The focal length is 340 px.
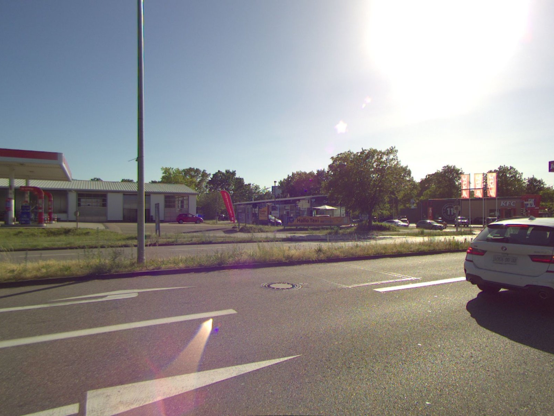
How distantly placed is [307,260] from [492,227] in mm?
5400

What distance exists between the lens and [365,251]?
1152 centimetres

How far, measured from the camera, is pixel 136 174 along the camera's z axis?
333 inches

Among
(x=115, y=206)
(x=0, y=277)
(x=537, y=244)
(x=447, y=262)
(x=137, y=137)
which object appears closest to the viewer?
(x=537, y=244)

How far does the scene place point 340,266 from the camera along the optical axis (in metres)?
9.21

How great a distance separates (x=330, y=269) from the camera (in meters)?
8.56

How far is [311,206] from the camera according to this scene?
48497 millimetres

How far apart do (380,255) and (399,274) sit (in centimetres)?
349

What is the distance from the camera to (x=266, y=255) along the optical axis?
9.81 metres

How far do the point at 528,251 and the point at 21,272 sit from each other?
362 inches

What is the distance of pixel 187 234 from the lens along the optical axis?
82.6ft

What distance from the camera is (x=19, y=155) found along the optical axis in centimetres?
2780

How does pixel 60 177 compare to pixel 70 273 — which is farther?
pixel 60 177

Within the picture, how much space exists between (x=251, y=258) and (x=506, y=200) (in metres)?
82.0

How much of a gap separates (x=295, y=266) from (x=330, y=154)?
28830mm

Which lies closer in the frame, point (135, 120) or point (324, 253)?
point (135, 120)

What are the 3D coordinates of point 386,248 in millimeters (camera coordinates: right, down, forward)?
(3960, 1406, 12118)

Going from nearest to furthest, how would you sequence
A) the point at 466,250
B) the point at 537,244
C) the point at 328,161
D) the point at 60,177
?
the point at 537,244, the point at 466,250, the point at 328,161, the point at 60,177

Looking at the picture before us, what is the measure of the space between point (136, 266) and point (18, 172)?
3851 cm

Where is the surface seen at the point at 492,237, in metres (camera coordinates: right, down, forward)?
(3.60, 0.47, 5.56)

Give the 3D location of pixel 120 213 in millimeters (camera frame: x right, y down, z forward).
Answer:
(-23704, 753, 52609)

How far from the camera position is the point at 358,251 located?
1136cm

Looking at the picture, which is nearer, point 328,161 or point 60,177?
point 328,161
